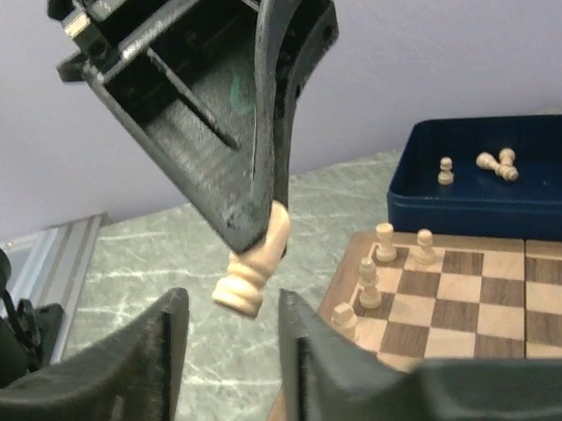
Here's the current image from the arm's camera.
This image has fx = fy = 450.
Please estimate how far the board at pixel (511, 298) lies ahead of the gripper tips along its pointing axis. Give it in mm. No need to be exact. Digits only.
98
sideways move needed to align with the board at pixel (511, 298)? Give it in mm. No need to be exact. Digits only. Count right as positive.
195
